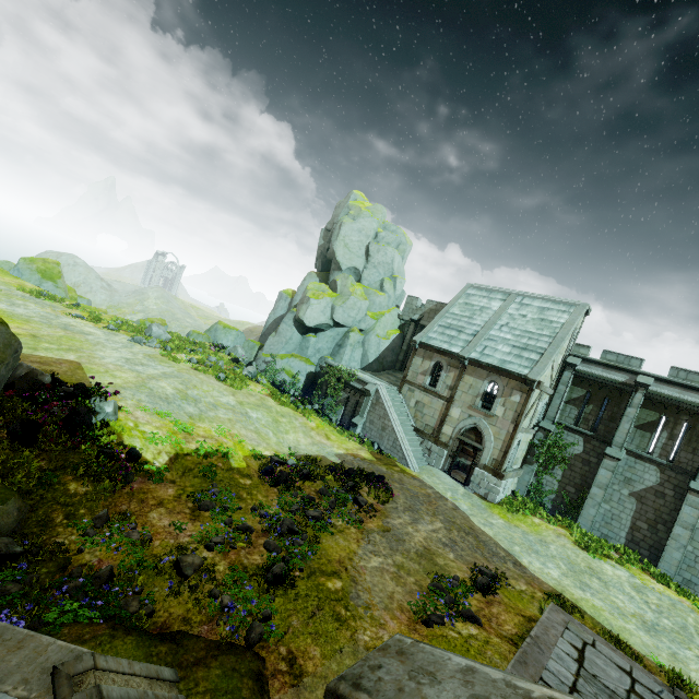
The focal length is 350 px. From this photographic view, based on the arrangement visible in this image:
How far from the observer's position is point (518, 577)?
13.4 meters

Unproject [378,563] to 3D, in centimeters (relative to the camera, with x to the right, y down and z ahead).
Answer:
(91, 675, 1105)

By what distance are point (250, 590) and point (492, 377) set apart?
1790 centimetres

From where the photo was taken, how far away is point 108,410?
36.2ft

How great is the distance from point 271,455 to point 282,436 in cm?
294

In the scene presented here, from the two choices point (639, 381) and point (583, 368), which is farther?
point (583, 368)

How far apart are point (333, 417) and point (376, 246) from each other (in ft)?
56.1

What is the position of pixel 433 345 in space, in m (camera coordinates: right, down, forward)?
(5.82, -0.27, 24.34)

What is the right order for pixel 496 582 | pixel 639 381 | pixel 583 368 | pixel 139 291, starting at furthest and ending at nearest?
pixel 139 291
pixel 583 368
pixel 639 381
pixel 496 582

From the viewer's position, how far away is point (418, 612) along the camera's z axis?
926 cm

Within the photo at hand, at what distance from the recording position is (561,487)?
21812 mm

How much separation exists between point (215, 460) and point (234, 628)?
651 centimetres

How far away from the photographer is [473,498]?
65.7ft

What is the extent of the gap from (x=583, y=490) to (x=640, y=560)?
3.94 meters

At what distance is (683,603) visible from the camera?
15359mm

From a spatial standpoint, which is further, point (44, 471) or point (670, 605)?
point (670, 605)

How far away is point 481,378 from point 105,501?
19722mm

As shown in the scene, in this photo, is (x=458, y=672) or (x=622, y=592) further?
(x=622, y=592)

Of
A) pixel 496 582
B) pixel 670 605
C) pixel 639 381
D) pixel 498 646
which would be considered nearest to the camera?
pixel 498 646

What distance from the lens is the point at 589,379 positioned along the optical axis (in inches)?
878

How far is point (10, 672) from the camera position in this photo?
435 cm

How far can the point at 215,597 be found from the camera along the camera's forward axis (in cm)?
765

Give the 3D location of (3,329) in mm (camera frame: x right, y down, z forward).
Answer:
(-8384, -490, 8477)
